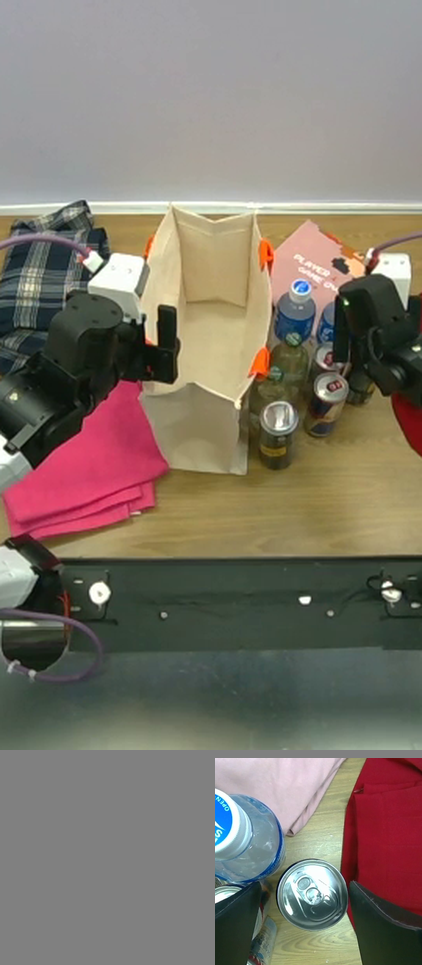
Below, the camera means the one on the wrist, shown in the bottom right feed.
**Question:** Give the lateral move that would center the gripper on the red cloth @ (412, 826). Roughly is fine.
**Answer:** right: 6 inches

**Question:** left or right to line up w/ the pale pink cloth @ (268, 773)?
**Answer:** left

**Question:** Give the along-axis distance from the fingertip plane to the red cloth @ (412, 826). Roughly is fine.
**Answer:** 5 inches

**Question:** How far ahead along the tool axis is the pale pink cloth @ (268, 773) from the TCP? Roughly is fine.
**Answer:** 7 inches

